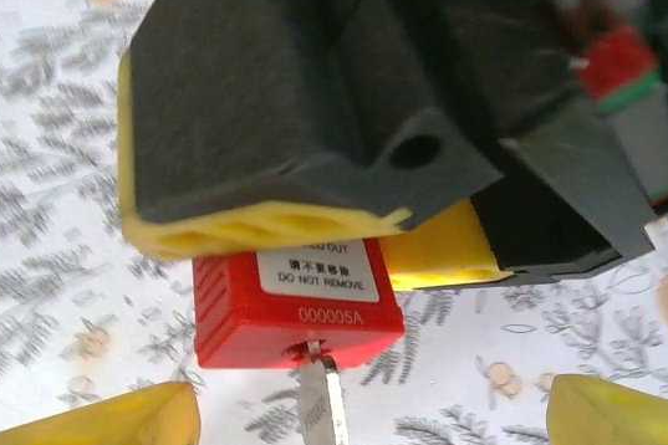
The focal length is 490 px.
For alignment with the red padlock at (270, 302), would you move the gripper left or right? Compared with the jaws, the red padlock at (270, 302) is off to the left.
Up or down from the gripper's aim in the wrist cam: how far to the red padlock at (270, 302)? Measured in the wrist cam image, the red padlock at (270, 302)'s vertical distance from the end effector's aim line is 2 cm up.
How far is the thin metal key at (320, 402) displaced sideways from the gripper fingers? The left/right displacement of the thin metal key at (320, 402) relative to the tool tip is 1 cm to the left.
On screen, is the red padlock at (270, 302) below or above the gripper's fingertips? In the frame, the red padlock at (270, 302) is above the gripper's fingertips.
